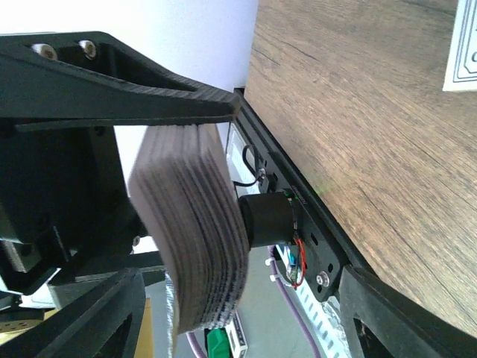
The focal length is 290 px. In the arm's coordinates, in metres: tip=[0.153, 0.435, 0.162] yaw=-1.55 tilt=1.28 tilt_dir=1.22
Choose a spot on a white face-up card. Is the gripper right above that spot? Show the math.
White face-up card: pixel (463, 45)
Going straight down, the gripper lands: right of the image
Error right in the image: about -0.024 m
Error up in the image: about 0.099 m
Image right, in the arm's axes = (cos(yaw), sin(yaw)) = (cos(-1.55), sin(-1.55)) = (0.021, -1.000)
Image up, in the arm's axes = (-sin(yaw), cos(yaw)) = (1.000, 0.021)
Move = error right * image right + error up * image up = -0.024 * (0.021, -1.000) + 0.099 * (1.000, 0.021) = (0.098, 0.026) m
Target = tip + move = (0.153, 0.435) + (0.098, 0.026) = (0.251, 0.461) m
Distance to move = sqrt(0.098^2 + 0.026^2) = 0.101 m
Lined up (within 0.02 m)? 0.101 >= 0.02, so no
